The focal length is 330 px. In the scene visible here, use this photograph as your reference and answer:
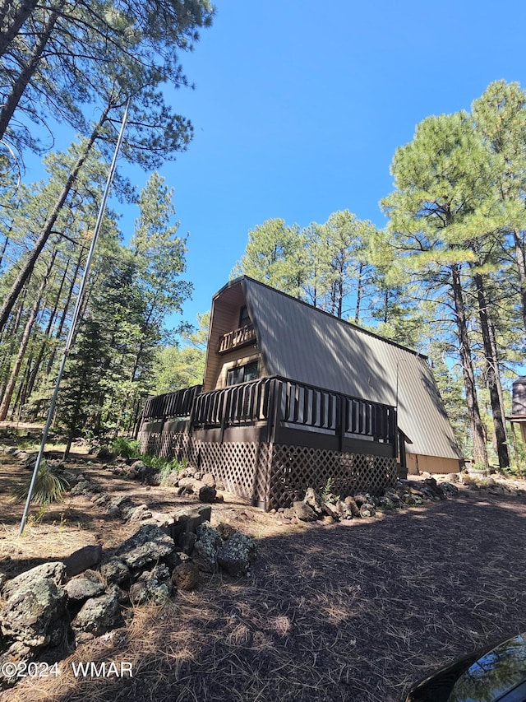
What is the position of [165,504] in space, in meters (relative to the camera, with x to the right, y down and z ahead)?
(-1.44, 2.26, 4.85)

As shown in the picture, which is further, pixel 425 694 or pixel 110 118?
pixel 110 118

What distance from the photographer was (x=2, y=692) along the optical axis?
1.55 metres

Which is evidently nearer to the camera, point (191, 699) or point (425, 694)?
point (425, 694)

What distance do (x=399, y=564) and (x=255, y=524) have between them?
5.93 feet

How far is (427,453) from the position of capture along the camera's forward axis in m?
11.5

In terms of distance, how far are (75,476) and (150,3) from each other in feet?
30.9

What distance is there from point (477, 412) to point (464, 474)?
9.46 feet

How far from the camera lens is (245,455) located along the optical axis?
5965 mm

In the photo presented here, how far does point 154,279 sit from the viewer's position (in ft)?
53.2

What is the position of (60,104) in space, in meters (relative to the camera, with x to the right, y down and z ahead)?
(-4.85, -5.89, 7.84)

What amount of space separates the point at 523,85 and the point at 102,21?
17.6 metres

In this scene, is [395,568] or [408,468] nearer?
[395,568]

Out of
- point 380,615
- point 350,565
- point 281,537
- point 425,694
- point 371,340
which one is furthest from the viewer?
point 371,340

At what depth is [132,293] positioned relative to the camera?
1465 centimetres

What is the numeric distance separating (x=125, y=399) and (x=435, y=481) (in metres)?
10.6

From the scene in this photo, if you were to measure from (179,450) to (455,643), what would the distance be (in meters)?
7.22

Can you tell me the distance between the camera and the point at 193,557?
9.49 ft

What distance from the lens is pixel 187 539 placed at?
3.01 meters

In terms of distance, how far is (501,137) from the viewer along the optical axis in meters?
15.1

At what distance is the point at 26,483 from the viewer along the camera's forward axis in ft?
16.2

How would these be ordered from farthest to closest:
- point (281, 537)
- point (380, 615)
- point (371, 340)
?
point (371, 340), point (281, 537), point (380, 615)

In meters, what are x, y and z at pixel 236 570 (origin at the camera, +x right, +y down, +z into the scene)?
(-0.23, 1.90, 2.83)
